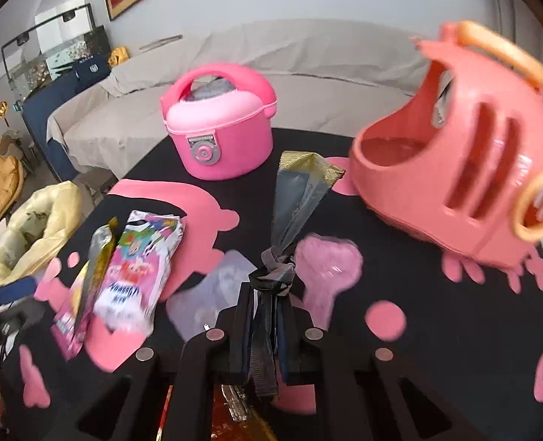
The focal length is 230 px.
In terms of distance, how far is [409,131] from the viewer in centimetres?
22.6

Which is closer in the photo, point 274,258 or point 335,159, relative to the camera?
point 274,258

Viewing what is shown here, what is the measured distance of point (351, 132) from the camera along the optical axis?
17.91 inches

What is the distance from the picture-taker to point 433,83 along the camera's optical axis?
6.64 inches

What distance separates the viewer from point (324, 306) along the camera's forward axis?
14.2 cm

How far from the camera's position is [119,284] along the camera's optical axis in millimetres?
148

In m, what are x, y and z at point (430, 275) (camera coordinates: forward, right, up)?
(0.143, 0.124, -0.040)

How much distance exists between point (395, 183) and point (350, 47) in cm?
86.1

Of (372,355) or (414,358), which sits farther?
(414,358)

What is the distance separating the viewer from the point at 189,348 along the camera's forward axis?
0.067 metres

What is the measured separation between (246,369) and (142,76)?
69.05 inches

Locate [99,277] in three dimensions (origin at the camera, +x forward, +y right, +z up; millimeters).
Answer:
(150, -145, -46)

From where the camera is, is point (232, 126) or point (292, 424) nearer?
point (292, 424)

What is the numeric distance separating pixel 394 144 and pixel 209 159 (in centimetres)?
20.8

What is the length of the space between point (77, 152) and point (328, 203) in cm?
157.0

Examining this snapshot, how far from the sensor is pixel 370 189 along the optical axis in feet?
0.580

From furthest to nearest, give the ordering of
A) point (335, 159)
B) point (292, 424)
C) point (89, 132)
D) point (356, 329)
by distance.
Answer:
point (89, 132) → point (335, 159) → point (356, 329) → point (292, 424)

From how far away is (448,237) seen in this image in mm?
144

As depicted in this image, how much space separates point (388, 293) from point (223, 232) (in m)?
0.140

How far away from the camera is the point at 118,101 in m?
1.122

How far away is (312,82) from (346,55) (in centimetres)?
20.8

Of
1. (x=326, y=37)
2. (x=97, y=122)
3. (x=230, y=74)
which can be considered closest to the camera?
(x=230, y=74)

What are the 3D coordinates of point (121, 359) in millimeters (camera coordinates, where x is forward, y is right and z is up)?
(121, -112, -103)
